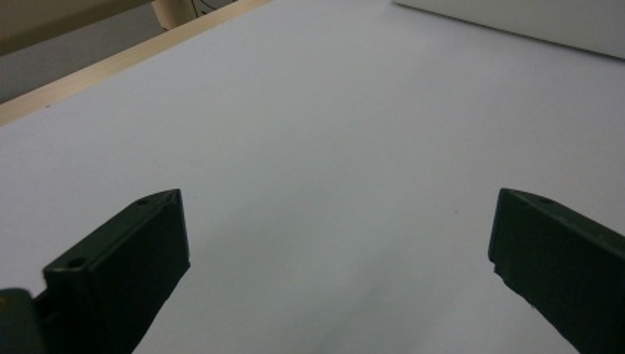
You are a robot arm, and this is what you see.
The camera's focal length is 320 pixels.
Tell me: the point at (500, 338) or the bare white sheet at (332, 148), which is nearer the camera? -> point at (500, 338)
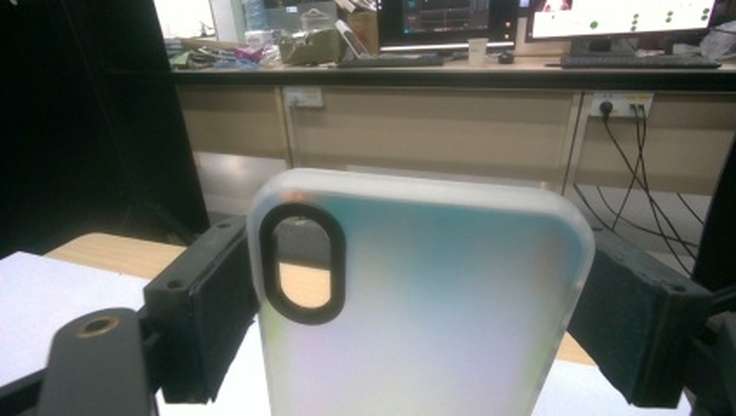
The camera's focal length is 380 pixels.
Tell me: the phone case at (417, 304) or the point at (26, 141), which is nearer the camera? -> phone case at (417, 304)
